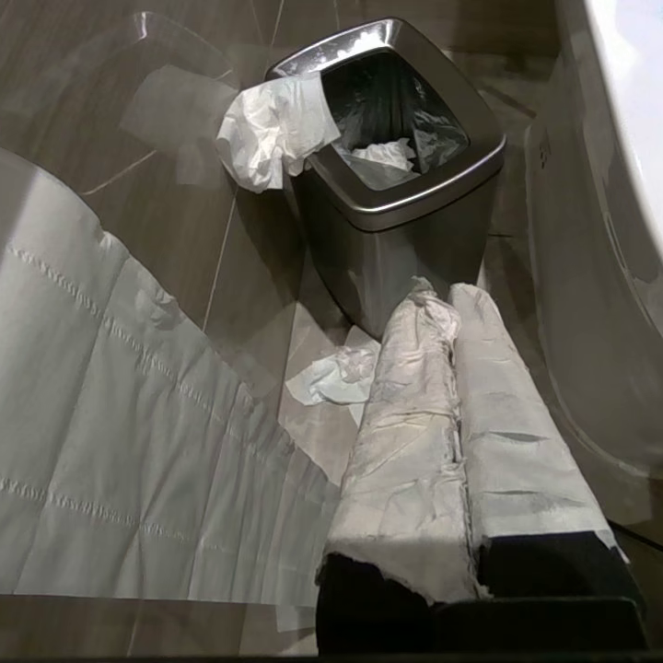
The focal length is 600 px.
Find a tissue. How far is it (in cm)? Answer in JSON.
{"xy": [276, 122], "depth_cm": 55.3}
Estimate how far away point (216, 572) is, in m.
0.29
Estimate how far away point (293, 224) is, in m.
0.80
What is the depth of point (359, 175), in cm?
57.0
